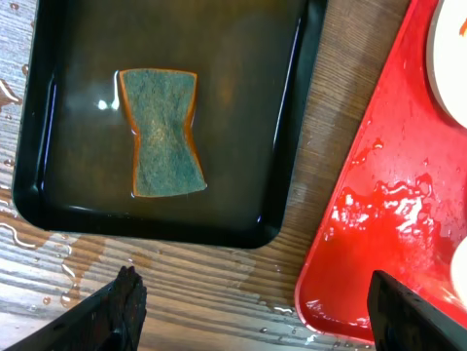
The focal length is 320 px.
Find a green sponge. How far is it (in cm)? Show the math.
Pixel: (161, 132)
Edge pixels: (156, 69), (166, 196)
Size in the image = sqrt((166 - 156)^2 + (196 - 69)^2) = 127 px
Actual size: about 9.0 cm
Distance from the camera = focal length * actual size / size in the image = 320 * 9.0 / 127 = 22.7 cm
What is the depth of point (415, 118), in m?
0.324
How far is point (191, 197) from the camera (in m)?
0.264
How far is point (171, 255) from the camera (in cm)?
27.1
